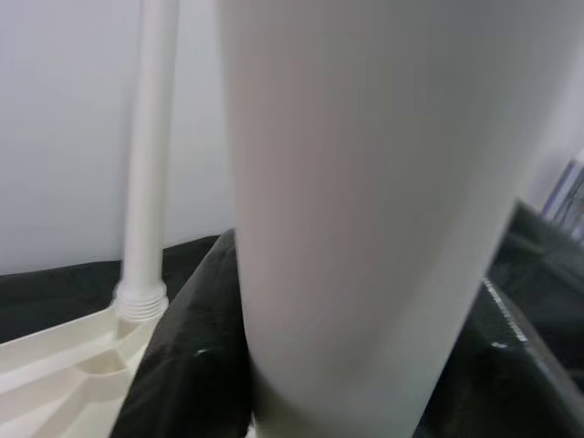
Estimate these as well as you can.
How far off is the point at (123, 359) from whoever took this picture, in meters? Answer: Maybe 0.323 meters.
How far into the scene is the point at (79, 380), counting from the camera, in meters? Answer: About 0.305 meters.
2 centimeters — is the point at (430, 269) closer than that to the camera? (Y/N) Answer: N
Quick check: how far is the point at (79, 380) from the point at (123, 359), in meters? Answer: Around 0.035 meters, point to point.
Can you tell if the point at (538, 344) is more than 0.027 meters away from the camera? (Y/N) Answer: Y
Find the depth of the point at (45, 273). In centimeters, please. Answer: 42.8 centimeters or so.
